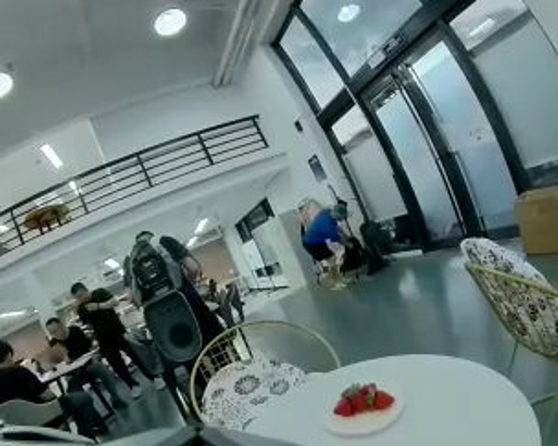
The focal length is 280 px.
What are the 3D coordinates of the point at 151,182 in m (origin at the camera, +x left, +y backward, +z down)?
(2.288, -4.838, -0.828)

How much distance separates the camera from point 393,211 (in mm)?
4640

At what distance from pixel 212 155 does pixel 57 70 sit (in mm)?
3196

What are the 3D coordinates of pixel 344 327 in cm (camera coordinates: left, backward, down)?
(-73.1, -286.4, 107.7)

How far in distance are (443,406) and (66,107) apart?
604.8cm

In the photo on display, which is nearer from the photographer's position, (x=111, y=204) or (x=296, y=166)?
(x=111, y=204)

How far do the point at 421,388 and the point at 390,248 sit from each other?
4.646 metres

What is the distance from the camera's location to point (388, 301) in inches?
121.75

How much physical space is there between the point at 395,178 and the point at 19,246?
20.427 feet

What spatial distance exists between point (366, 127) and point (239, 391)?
4.550m

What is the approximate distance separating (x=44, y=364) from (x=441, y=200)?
5193 millimetres

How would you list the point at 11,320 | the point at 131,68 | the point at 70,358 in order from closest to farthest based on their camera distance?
the point at 70,358 → the point at 11,320 → the point at 131,68

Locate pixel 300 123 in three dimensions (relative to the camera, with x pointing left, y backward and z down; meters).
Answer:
(-0.414, -5.238, -1.801)

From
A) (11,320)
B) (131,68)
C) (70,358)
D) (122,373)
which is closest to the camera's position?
(70,358)

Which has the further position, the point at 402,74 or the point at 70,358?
the point at 402,74

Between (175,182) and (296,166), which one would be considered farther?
(296,166)

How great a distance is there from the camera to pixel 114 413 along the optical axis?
2.182 meters

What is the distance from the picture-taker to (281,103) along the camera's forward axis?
17.804 feet

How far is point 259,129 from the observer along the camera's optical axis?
240.79 inches

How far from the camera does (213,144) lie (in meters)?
5.528

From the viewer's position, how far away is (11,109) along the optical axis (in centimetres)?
342.3

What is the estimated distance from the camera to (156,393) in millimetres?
2490

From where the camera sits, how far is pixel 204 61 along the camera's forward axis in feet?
17.962
